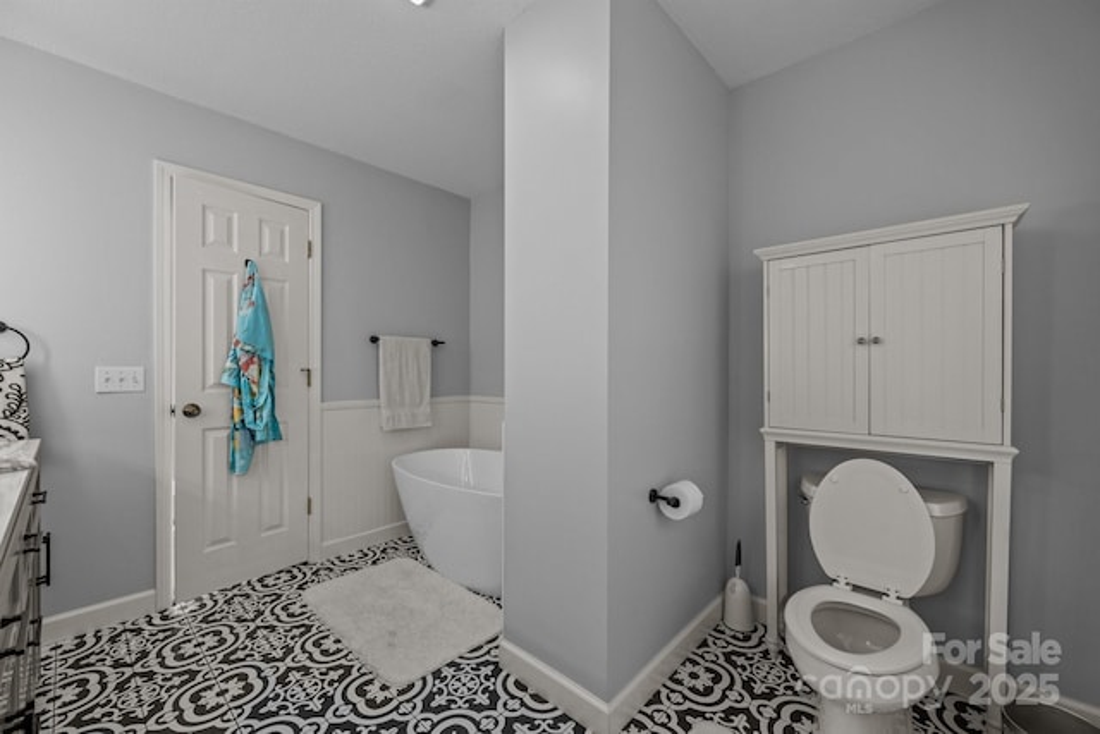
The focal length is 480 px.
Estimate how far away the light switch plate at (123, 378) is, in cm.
222.9
